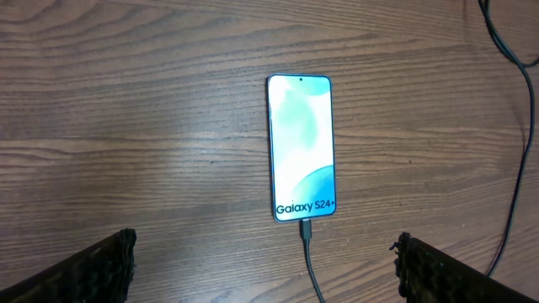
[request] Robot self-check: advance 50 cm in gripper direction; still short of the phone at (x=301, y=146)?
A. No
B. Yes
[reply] A
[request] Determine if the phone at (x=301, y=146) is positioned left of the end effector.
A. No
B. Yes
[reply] A
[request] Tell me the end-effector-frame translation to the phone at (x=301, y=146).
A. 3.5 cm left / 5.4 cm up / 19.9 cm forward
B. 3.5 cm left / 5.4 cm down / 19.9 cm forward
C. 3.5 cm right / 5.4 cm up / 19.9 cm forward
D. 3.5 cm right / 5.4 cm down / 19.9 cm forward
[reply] D
